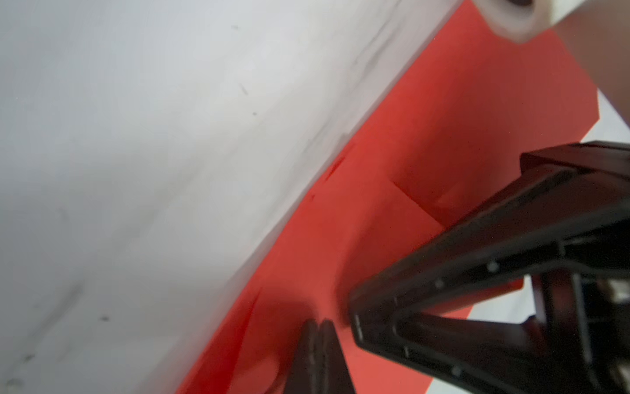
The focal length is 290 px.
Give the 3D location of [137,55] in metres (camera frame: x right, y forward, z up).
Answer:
(-0.042, 0.068, 0.032)

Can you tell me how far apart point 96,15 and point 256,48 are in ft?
0.120

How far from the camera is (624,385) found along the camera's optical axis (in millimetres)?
72

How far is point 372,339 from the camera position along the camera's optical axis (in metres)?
0.098

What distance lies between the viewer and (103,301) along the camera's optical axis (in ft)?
0.244

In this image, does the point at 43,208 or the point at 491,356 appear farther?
the point at 491,356

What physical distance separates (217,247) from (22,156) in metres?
0.046

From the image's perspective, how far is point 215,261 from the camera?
8.5cm

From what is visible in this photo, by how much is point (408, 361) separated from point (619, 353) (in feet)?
0.166

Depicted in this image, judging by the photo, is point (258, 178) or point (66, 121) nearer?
point (66, 121)

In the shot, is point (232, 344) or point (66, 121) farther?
point (232, 344)

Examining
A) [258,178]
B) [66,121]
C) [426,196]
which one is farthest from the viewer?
[426,196]

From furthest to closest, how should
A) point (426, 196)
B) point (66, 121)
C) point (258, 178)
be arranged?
point (426, 196)
point (258, 178)
point (66, 121)

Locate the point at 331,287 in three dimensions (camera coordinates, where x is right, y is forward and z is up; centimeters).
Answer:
(0.6, 10.3, -2.8)

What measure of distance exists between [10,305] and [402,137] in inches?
4.54

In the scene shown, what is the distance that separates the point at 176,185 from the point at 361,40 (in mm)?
71

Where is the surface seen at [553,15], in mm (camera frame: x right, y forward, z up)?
(56, 65, 40)

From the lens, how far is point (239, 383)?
0.092 meters

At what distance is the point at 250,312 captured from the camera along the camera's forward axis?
0.299 feet

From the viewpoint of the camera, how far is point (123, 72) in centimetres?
6.8

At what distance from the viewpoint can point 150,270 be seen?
7.8 centimetres

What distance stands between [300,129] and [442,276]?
0.186 ft

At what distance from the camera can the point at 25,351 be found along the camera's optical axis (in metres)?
0.069
